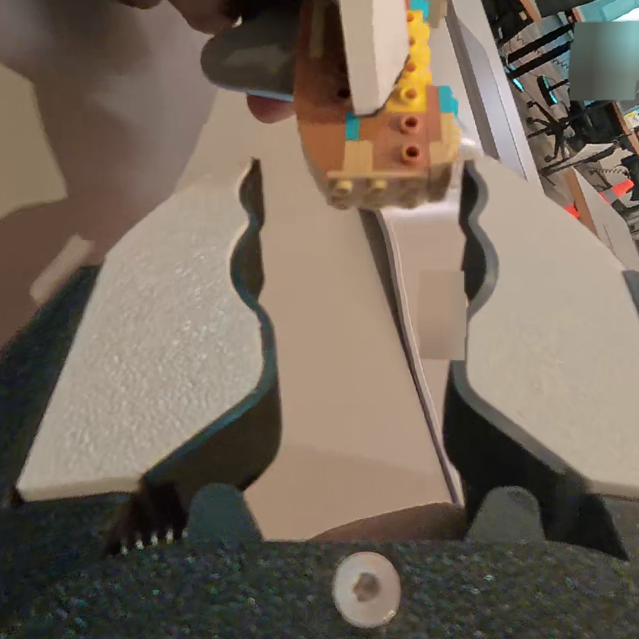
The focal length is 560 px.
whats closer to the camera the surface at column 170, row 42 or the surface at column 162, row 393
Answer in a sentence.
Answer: Checking the surface at column 170, row 42 against the surface at column 162, row 393, the one with less depth is the surface at column 162, row 393.
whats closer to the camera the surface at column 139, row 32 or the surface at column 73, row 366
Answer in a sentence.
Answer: Checking the surface at column 139, row 32 against the surface at column 73, row 366, the one with less depth is the surface at column 73, row 366.
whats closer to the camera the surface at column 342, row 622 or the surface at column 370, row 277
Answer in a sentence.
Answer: Checking the surface at column 342, row 622 against the surface at column 370, row 277, the one with less depth is the surface at column 342, row 622.
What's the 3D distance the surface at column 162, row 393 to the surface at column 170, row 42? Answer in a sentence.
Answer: The surface at column 162, row 393 and the surface at column 170, row 42 sit about 19.9 centimeters from each other.
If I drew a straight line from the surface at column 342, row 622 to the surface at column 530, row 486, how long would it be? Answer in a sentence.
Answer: The distance from the surface at column 342, row 622 to the surface at column 530, row 486 is 2.8 centimeters.
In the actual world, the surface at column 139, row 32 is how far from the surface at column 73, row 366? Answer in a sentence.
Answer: distance from the surface at column 139, row 32 to the surface at column 73, row 366 is roughly 18.3 centimeters
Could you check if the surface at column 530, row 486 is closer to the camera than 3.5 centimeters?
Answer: nope
